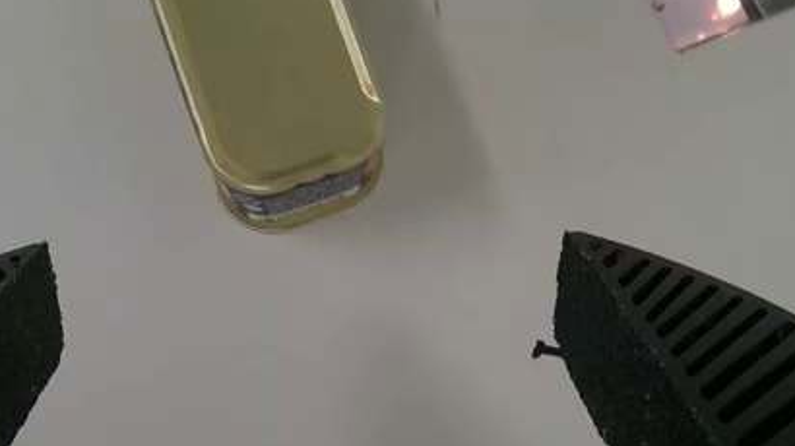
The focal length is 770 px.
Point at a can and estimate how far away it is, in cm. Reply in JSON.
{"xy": [262, 39], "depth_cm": 21.0}
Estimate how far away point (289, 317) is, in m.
0.250
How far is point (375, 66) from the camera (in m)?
0.262
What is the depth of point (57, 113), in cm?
25.5
